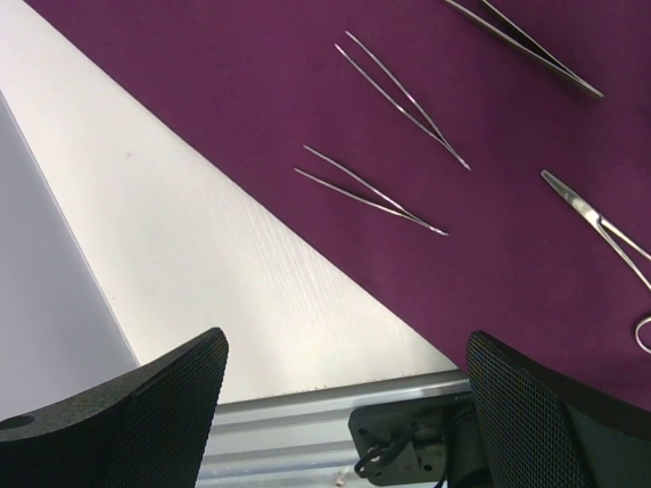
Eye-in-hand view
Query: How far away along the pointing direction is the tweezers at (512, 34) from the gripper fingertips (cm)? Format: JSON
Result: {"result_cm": 16.1}
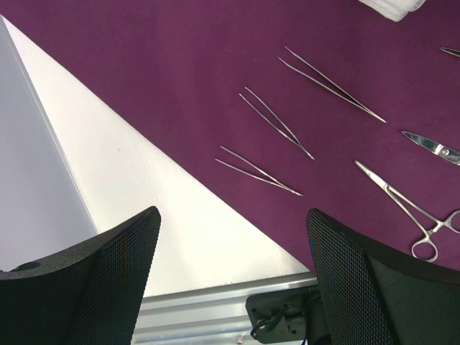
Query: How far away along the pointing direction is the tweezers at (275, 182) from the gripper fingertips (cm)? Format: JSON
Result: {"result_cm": 11.1}
